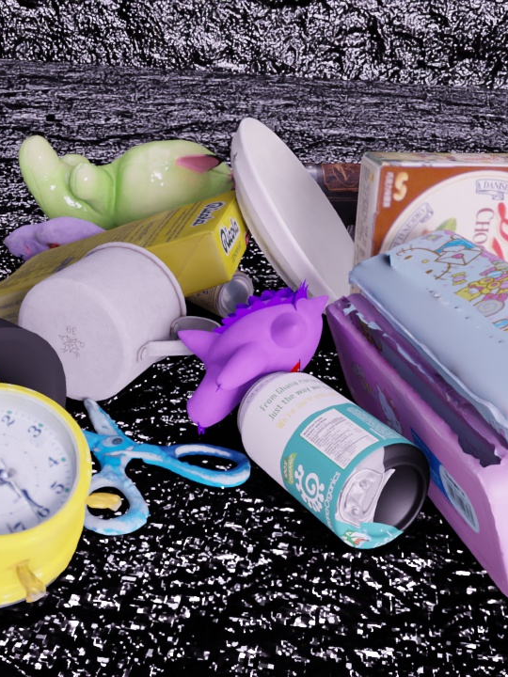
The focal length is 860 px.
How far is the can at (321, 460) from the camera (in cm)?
42.5
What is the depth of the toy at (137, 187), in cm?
82.4
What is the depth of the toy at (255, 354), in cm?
48.9
